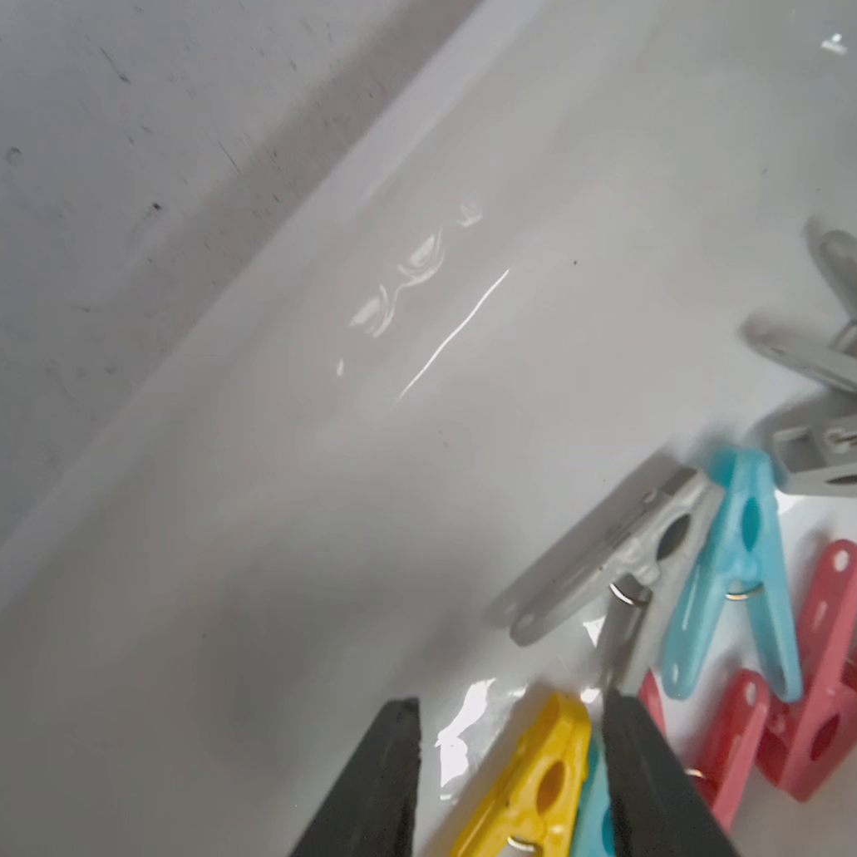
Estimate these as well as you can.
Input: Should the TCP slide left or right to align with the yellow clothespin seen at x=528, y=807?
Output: right
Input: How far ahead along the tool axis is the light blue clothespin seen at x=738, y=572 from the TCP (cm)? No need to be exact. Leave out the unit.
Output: 4
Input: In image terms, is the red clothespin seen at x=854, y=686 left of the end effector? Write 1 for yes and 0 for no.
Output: 0
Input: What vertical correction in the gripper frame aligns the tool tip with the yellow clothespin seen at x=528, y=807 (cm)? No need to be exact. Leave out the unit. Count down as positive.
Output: 5
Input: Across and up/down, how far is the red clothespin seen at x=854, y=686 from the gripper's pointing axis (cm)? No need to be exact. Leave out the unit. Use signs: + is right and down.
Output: (9, 4)
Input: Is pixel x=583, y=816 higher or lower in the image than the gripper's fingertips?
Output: lower
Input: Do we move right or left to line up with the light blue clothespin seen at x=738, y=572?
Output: right
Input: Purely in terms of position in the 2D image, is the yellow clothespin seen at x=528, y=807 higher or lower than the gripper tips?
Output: lower
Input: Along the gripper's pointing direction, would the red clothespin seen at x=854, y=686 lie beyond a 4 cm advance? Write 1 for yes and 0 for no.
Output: 0
